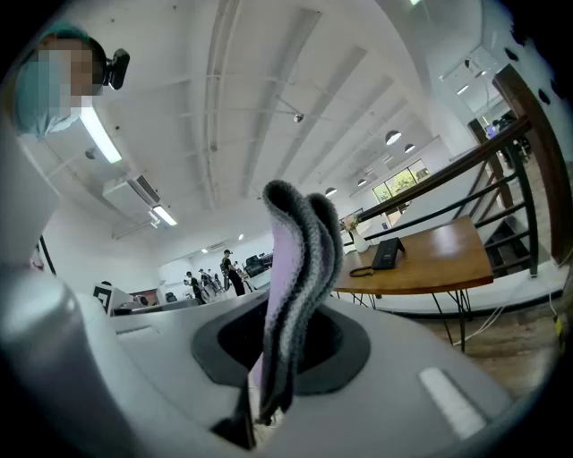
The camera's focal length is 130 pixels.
Prompt: What's the depth to the surface at column 316, row 247? In meters, please.
Response: approx. 0.07 metres

Prompt: Which one's further back, the surface at column 305, row 326 or the surface at column 198, row 143?
Response: the surface at column 198, row 143

Prompt: Is the surface at column 177, row 119 more in the foreground than the surface at column 221, row 213?
Response: yes

